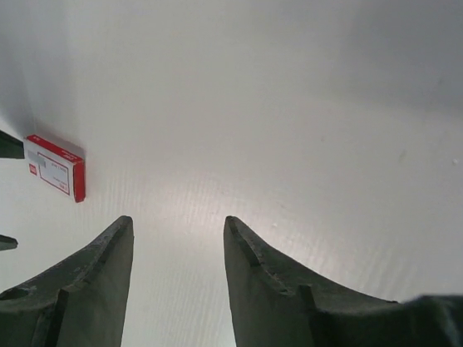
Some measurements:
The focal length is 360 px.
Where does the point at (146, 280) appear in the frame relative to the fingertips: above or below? Below
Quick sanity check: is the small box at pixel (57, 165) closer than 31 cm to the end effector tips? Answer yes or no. Yes
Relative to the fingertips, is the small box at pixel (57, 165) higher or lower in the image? Higher
